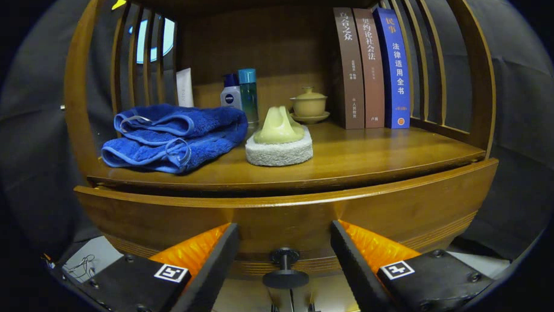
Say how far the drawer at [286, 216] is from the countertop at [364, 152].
About 5.1 inches apart.

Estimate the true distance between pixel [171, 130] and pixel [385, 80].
Looks like 13.7 inches.

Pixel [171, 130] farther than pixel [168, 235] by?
2.7 inches.

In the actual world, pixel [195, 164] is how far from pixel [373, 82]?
Around 12.4 inches.

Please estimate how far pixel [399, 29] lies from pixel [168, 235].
The distance is about 18.4 inches.

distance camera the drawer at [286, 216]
The camera is 5.2 inches from the drawer at [286, 216].

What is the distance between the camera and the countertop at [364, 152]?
The camera is 8.1 inches from the countertop at [364, 152].

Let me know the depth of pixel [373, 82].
It's 11.5 inches away.

